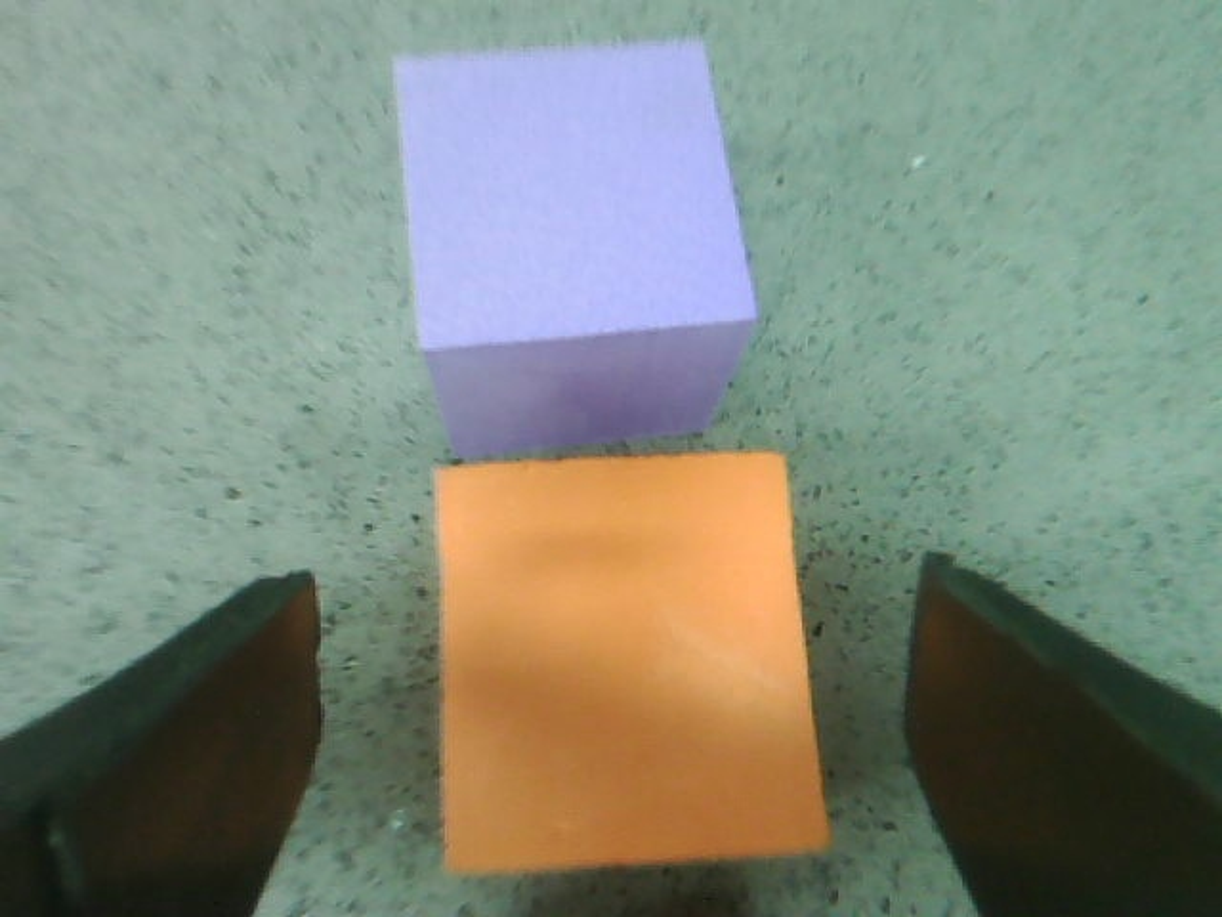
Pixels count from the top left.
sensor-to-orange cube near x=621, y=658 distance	146 millimeters
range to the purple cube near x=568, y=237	170 millimeters
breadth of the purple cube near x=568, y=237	60 millimeters
